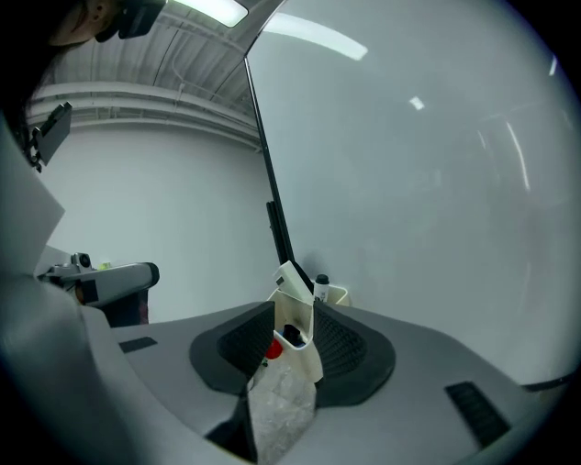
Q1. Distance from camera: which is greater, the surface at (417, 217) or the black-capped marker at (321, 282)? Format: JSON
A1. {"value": "black-capped marker at (321, 282)"}

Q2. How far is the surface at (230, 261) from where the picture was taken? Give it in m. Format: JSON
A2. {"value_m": 1.545}

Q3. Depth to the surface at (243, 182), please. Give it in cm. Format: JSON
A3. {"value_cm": 189.9}

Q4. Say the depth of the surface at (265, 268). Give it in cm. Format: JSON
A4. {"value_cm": 194.0}

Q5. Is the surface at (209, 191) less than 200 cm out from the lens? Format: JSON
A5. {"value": true}

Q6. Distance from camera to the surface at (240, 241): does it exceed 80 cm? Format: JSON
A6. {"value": true}

